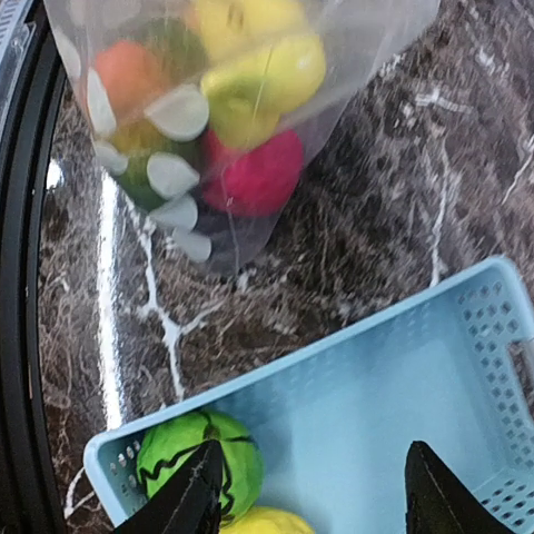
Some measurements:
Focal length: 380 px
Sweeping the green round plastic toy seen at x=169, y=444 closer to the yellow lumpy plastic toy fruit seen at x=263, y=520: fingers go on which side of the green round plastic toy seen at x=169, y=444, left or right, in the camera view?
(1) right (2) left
2
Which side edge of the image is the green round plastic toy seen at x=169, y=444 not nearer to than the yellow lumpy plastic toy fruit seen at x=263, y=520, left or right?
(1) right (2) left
1
